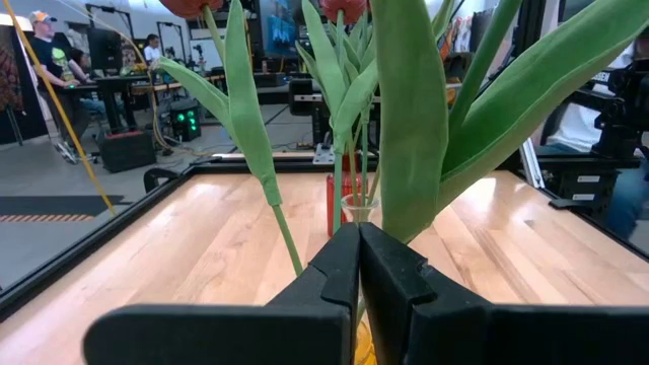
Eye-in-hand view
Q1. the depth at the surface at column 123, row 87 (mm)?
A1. The depth is 4075 mm.

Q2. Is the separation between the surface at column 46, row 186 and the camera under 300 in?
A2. yes

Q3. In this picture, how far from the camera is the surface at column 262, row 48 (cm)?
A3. 134.1 cm from the camera.

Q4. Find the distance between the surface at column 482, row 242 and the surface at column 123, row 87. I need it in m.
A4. approx 4.741 m

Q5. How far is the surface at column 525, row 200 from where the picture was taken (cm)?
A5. Maybe 57.7 cm.

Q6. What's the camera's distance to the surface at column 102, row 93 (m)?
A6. 3.953 m from the camera.

